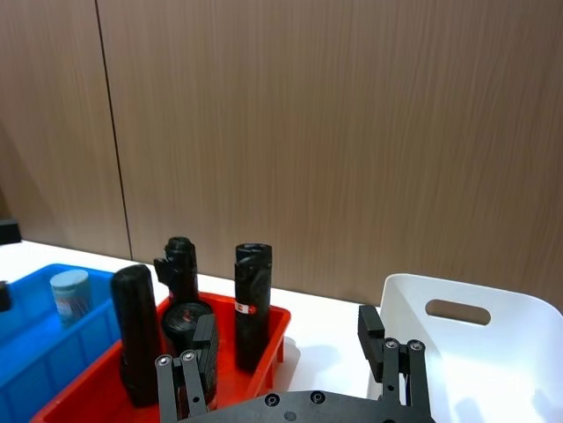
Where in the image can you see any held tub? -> I can't find the held tub in this picture.
Judge whether the spot at pixel (449, 294) lies more than 26 centimeters away from the camera. -> Yes.
Where in the image do you see any tub, and how far from the camera (in centimetres)? -> (70, 296), 49 centimeters
